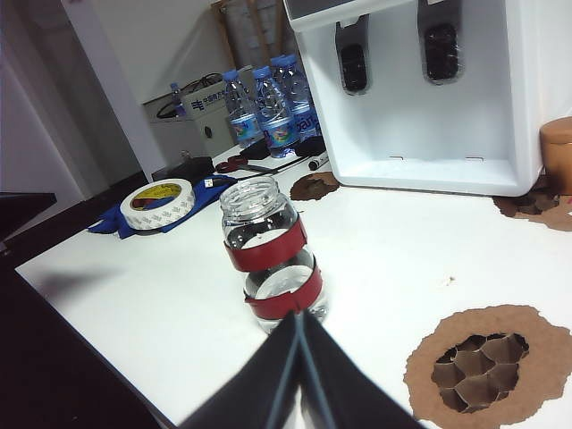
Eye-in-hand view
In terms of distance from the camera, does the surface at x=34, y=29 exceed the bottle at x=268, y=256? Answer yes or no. yes
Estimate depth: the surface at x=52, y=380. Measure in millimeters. Somewhere near 1633mm.
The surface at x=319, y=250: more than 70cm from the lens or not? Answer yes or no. no
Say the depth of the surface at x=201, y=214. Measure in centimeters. Maybe 63cm.
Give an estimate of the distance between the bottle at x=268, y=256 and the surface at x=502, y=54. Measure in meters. I get 0.29m.
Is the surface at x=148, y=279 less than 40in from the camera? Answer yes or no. yes
